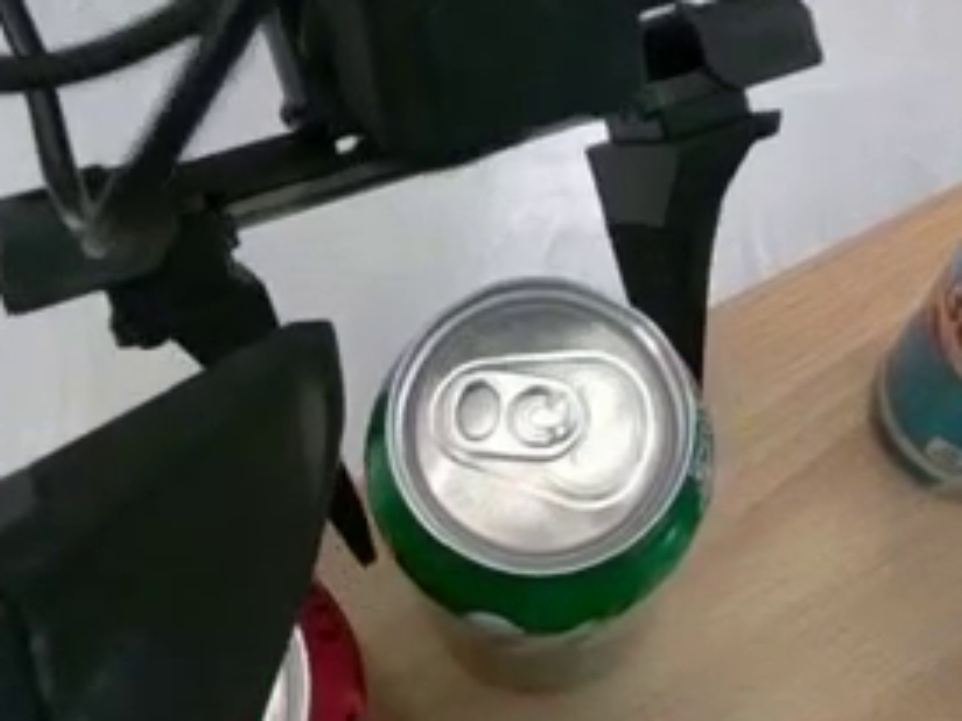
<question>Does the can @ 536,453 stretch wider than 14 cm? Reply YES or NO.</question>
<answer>NO</answer>
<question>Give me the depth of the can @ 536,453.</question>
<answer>20.2 cm</answer>
